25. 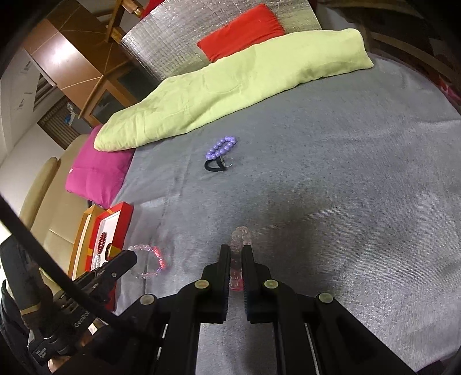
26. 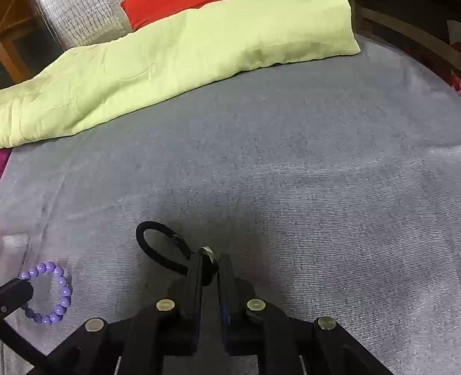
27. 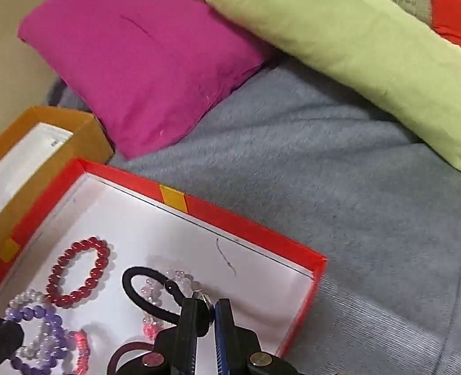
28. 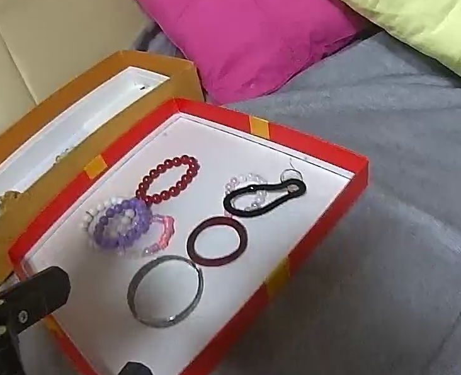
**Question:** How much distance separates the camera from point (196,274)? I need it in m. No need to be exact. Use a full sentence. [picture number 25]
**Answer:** From where the picture was taken, point (196,274) is about 0.21 m away.

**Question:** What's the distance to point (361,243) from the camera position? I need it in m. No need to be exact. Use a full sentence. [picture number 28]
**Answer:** The depth of point (361,243) is 0.28 m.

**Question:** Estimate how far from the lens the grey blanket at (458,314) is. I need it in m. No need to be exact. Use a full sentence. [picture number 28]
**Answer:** Along the camera's viewing axis, the grey blanket at (458,314) is 0.22 m out.

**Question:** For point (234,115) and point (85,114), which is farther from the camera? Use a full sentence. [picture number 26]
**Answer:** Between point (234,115) and point (85,114), the more distant from the lens is point (85,114).

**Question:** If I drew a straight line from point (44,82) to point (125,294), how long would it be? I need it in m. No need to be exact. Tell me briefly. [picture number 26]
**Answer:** Straight-line distance, point (44,82) to point (125,294): 0.57 m.

